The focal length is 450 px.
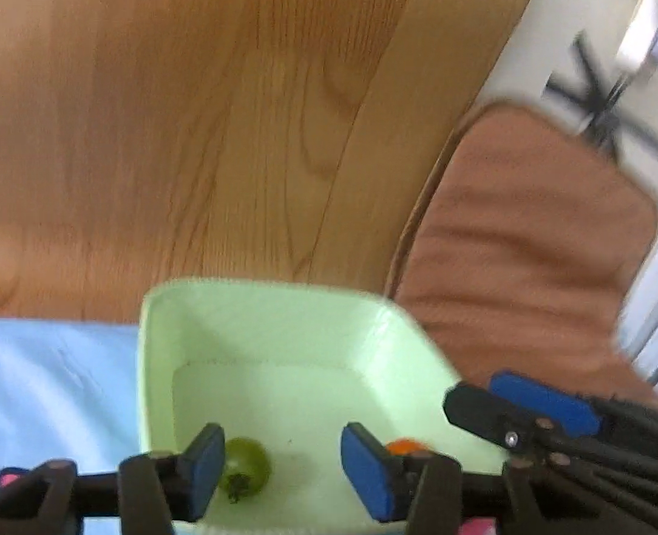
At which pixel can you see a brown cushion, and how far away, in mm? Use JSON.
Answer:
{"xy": [520, 251], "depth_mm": 403}

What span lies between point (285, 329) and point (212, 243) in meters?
0.096

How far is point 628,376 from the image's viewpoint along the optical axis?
43.4 cm

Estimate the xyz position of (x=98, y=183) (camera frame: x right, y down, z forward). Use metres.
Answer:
(-0.157, -0.062, 0.279)

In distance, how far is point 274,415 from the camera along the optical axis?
0.257 meters

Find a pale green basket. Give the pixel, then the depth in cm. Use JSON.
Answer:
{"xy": [278, 305], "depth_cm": 28.7}

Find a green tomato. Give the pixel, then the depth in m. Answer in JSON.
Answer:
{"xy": [246, 463], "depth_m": 0.197}

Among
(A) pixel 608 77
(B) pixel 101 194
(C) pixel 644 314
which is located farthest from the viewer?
(C) pixel 644 314

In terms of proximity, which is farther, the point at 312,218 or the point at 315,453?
the point at 312,218

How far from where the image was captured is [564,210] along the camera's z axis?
39.4 cm

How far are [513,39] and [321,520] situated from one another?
0.364 meters

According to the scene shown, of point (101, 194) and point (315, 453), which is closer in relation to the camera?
point (315, 453)

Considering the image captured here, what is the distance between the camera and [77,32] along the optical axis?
0.702ft

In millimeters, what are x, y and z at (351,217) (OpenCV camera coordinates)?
(18, -40, 361)

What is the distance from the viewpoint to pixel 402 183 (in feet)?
1.167

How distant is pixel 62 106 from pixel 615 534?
1.051 ft

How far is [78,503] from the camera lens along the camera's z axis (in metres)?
0.074

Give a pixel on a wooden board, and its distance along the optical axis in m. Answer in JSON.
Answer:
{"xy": [156, 112], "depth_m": 0.264}

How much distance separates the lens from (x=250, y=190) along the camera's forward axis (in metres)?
0.323

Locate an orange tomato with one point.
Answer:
[404,444]

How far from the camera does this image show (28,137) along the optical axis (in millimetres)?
242

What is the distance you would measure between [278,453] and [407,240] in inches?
8.40
